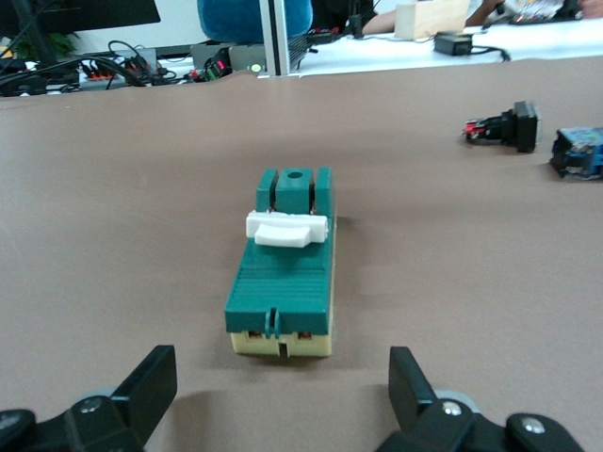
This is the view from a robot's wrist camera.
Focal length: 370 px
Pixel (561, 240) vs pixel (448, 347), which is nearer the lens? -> pixel (448, 347)
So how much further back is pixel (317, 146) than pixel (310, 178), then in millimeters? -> 168
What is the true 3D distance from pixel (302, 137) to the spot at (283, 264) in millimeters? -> 259
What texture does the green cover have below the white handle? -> It has fine ridges running across it.
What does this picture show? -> A green and cream electrical switch with a white handle sits on a brown tabletop in front of two black gripper fingers, with small parts to the right and cables and equipment in the background.
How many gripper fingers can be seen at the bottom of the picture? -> Two
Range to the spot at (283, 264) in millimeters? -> 172
